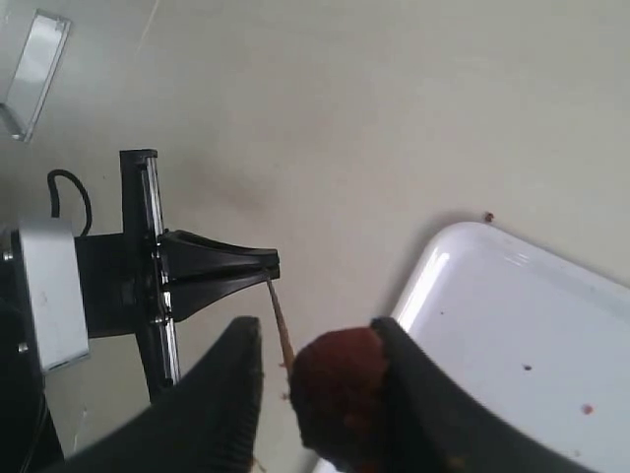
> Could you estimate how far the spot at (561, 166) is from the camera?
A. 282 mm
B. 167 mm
A
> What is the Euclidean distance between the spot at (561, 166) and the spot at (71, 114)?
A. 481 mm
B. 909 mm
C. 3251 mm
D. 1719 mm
B
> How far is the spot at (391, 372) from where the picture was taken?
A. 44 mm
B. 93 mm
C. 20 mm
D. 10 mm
B
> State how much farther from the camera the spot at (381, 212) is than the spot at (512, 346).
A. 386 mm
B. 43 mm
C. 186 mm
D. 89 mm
D
